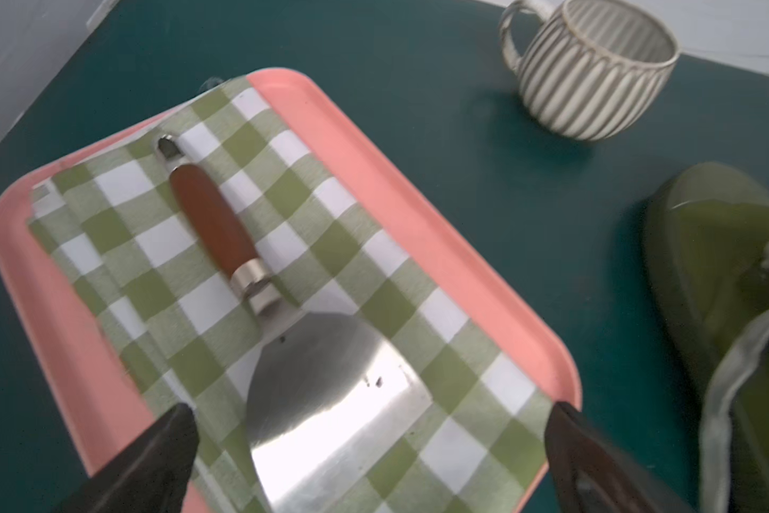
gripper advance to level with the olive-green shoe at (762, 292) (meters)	0.11
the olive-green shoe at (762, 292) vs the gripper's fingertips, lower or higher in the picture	higher
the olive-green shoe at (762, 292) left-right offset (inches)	9 to the right
